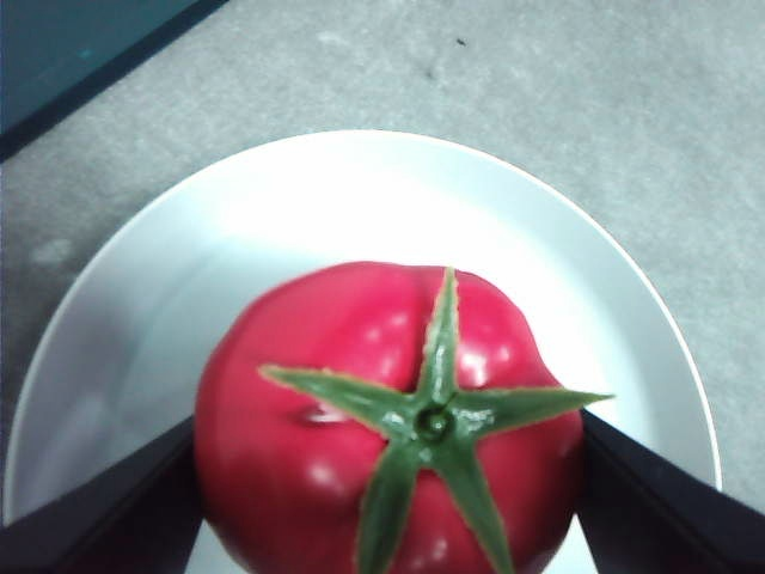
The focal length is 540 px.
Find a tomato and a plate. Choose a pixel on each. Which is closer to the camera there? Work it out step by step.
Tomato: at (375, 453), depth ≈ 9.8 cm
Plate: at (293, 206), depth ≈ 17.9 cm
Depths: 9.8 < 17.9
Closer: tomato
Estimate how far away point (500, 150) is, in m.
0.21
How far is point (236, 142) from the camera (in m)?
0.19
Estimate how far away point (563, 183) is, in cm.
21.2
